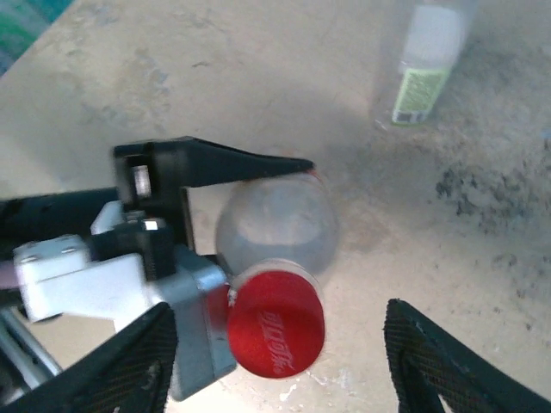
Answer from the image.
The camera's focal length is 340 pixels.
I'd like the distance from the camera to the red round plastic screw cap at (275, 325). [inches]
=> 3.8
